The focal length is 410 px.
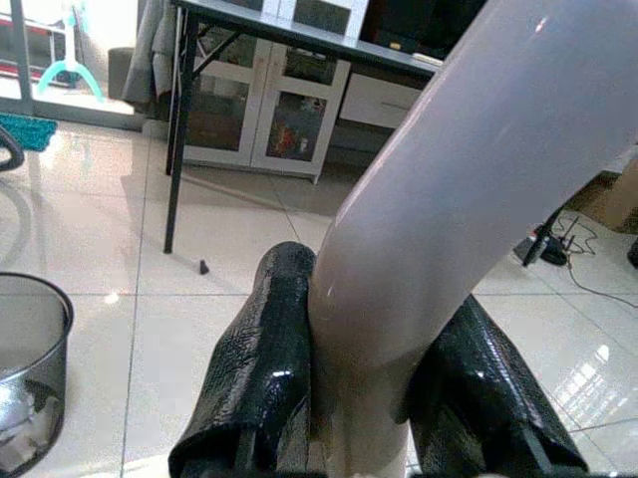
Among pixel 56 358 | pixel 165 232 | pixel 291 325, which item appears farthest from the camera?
pixel 165 232

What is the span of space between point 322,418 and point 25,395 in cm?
66.7

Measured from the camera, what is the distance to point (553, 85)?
0.066m

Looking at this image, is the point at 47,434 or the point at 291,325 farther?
the point at 47,434

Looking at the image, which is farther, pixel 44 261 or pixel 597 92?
pixel 44 261

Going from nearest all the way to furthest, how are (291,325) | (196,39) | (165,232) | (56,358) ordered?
(291,325), (56,358), (196,39), (165,232)

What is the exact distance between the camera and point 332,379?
6.5cm

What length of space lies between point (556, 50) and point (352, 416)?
0.067 meters

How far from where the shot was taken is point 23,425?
1.930ft

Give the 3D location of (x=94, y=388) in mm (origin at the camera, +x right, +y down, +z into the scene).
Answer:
(-434, 296, 784)

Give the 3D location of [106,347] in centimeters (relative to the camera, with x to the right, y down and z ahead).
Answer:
(-45.3, 23.7, 86.5)

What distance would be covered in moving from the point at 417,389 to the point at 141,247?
4.030ft

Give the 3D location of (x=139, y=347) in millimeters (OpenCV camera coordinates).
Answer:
(-392, 243, 886)

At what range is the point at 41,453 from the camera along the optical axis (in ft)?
2.163

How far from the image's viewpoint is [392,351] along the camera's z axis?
61mm

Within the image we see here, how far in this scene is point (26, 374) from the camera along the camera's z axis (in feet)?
1.765

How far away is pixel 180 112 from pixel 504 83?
1.014 meters

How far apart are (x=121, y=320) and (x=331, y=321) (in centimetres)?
99.9

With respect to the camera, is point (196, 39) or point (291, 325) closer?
point (291, 325)

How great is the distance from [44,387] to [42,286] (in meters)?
0.167

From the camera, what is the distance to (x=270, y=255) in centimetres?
9.4

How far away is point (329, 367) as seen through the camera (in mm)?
65

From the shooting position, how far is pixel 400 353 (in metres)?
0.062
